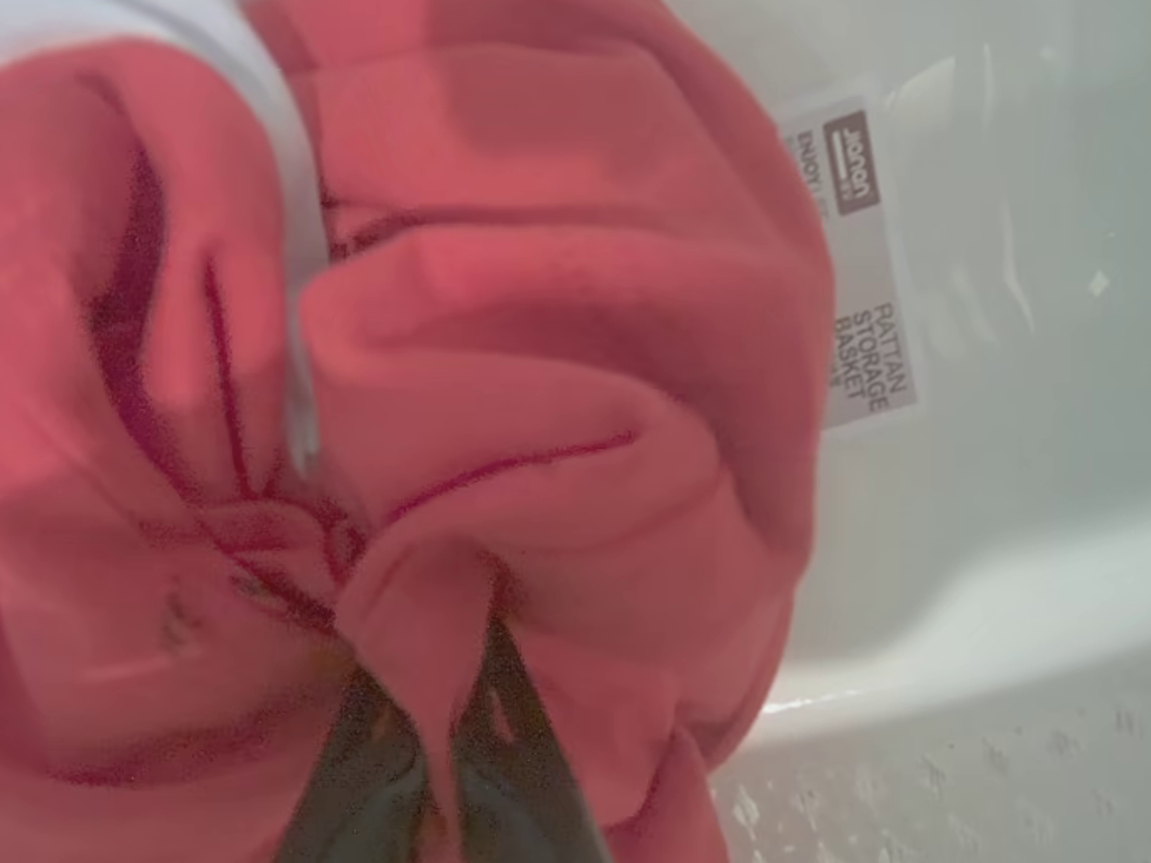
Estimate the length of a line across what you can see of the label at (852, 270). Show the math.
True size ≈ 6.1 cm
Opposite edges: (825, 94), (876, 419)
Apparent size = √((876 − 825)² + (419 − 94)²) = 329 px
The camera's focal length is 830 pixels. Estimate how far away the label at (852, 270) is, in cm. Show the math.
Depth = focal length × true size / apparent size = 830 × 6.1 / 329 = 15.4 cm
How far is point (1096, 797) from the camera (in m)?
0.158
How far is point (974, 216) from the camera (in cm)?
14.9
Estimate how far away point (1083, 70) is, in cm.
13.6
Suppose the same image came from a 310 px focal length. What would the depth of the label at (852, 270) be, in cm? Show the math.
Depth = focal length × true size / apparent size = 310 × 6.1 / 329 = 5.7 cm
